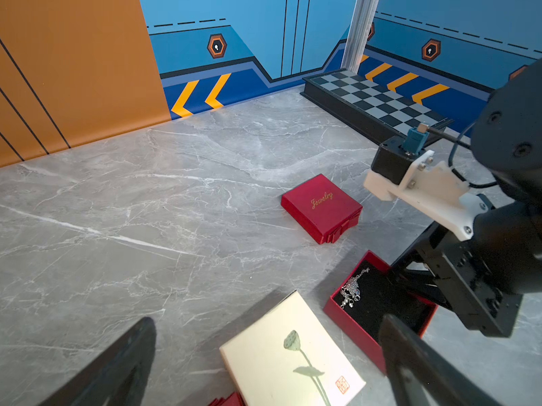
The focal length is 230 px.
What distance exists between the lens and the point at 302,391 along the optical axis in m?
0.182

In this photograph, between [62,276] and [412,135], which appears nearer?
[412,135]

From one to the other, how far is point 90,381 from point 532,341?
0.391m

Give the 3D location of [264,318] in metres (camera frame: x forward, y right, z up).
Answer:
(0.215, -0.007, -0.101)

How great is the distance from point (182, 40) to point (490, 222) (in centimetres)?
54.7

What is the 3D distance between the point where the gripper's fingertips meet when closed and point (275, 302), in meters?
0.175

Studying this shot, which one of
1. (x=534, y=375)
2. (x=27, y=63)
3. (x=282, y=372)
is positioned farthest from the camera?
(x=27, y=63)

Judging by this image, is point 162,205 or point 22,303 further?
point 162,205

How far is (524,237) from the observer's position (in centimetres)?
14.7

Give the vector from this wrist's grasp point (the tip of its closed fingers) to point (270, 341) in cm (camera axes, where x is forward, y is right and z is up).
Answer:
(10.6, 0.0, -6.5)

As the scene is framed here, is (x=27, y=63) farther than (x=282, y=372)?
Yes

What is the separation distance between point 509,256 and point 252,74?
1.940 feet

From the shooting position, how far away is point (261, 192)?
0.370 metres

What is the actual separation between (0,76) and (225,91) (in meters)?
0.386

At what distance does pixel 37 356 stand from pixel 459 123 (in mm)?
855

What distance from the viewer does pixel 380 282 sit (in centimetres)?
25.5

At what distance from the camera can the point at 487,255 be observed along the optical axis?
6.42 inches

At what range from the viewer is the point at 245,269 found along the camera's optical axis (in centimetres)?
28.4

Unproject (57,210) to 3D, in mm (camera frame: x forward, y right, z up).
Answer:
(325, -308, -11)

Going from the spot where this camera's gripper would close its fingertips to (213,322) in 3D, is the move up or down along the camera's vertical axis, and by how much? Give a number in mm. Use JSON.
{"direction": "down", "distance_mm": 70}

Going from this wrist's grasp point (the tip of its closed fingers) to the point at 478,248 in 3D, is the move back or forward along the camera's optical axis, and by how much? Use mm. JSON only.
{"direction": "forward", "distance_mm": 72}

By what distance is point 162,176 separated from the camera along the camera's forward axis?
38.1 cm

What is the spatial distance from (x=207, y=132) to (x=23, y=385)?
405 millimetres

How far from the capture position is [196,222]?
0.326 meters

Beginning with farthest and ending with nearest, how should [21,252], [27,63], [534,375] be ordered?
[27,63] > [21,252] > [534,375]

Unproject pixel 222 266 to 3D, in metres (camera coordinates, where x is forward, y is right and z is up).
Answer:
(0.285, -0.061, -0.074)

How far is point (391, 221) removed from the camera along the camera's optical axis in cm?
34.8
